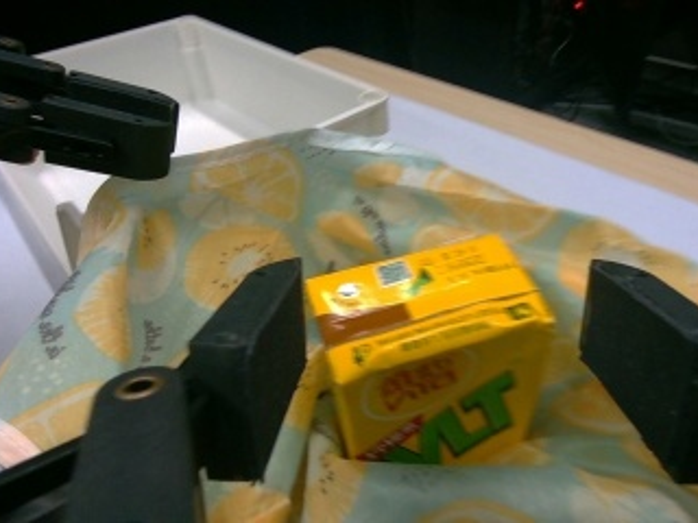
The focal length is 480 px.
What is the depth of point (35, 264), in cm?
31.8
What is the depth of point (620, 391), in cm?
8.8
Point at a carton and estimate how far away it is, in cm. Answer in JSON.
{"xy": [432, 349], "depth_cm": 12.7}
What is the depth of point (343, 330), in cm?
13.0
